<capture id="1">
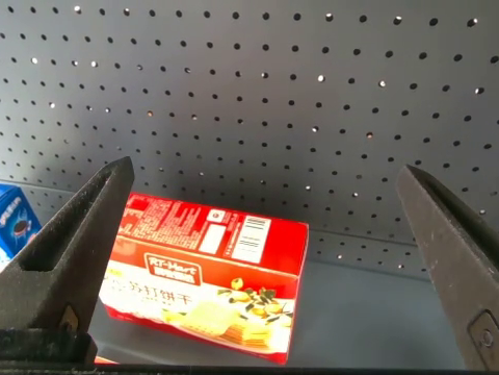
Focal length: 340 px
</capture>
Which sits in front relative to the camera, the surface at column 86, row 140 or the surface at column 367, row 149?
the surface at column 367, row 149
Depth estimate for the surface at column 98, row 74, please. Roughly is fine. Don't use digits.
three hundred fifty millimetres
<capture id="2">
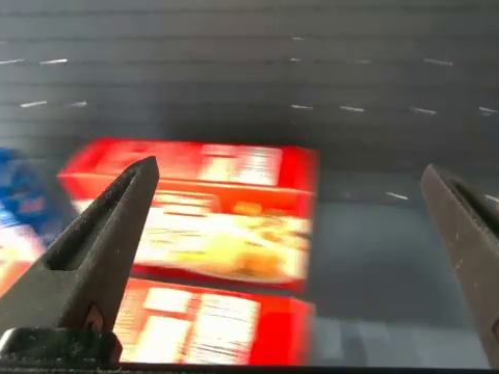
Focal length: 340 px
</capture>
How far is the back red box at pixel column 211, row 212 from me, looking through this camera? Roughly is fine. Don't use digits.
two hundred ninety-six millimetres
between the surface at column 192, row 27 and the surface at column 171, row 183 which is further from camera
the surface at column 192, row 27
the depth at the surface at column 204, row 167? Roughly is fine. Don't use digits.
two hundred ninety-three millimetres
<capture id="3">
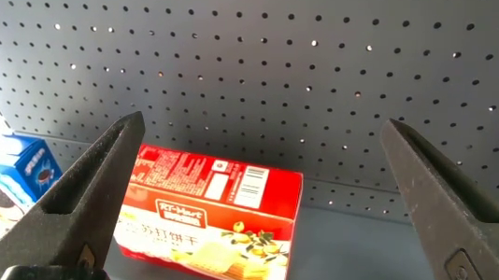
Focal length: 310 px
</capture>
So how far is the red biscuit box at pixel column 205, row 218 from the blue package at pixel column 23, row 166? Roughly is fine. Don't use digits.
two hundred nineteen millimetres
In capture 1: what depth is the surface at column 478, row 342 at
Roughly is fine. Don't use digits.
eighty-seven millimetres
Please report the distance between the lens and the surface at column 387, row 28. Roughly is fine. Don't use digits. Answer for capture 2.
three hundred seven millimetres
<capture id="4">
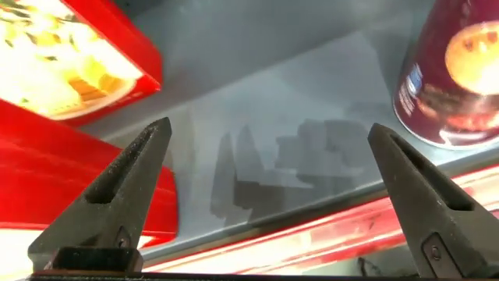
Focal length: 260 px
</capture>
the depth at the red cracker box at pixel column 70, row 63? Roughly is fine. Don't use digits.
two hundred sixteen millimetres
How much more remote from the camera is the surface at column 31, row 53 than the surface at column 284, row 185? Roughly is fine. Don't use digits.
thirty-one millimetres
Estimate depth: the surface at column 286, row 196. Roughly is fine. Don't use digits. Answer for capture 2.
two hundred seventy-one millimetres
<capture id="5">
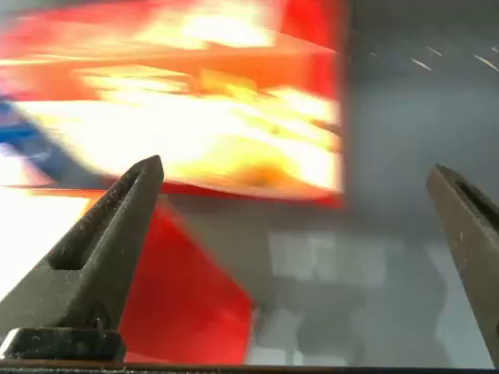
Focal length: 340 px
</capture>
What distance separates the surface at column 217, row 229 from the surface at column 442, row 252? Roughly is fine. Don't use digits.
one hundred forty-nine millimetres
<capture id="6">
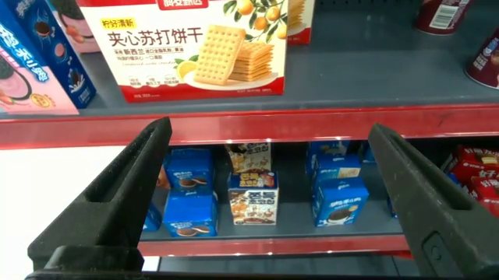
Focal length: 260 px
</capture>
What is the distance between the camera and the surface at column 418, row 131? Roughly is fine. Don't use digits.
three hundred thirteen millimetres
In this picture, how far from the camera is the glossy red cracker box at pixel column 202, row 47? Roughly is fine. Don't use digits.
two hundred seventy-one millimetres
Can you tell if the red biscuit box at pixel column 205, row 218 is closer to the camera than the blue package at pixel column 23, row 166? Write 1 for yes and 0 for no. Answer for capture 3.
1
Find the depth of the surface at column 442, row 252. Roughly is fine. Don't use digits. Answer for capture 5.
two hundred ten millimetres
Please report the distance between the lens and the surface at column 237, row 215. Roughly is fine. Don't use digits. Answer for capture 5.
two hundred forty-three millimetres
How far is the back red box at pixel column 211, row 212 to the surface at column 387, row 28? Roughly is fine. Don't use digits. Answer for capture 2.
two hundred thirty-one millimetres
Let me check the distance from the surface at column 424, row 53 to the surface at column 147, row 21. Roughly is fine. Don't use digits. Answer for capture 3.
two hundred seventy-eight millimetres
